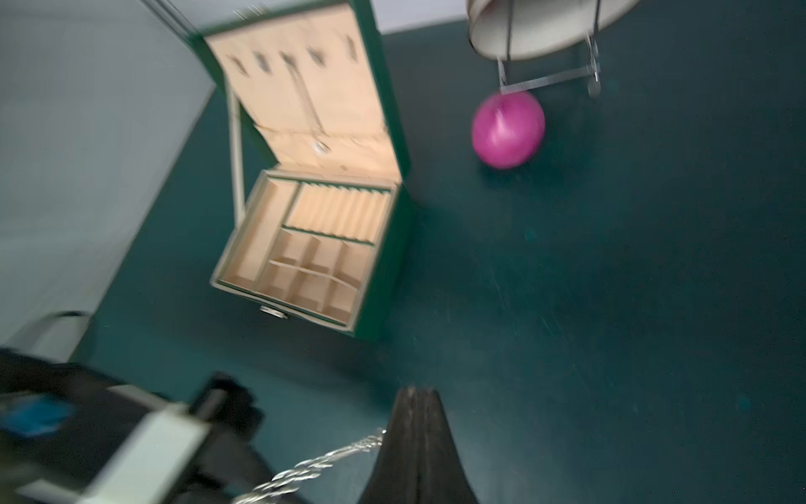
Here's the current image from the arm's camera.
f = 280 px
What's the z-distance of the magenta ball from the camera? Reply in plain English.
Maybe 31.9 centimeters.
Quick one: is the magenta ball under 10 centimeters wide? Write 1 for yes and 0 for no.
1
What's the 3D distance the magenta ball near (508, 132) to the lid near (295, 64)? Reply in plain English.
24.5 centimeters
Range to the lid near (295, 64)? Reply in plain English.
Close to 30.8 centimeters.
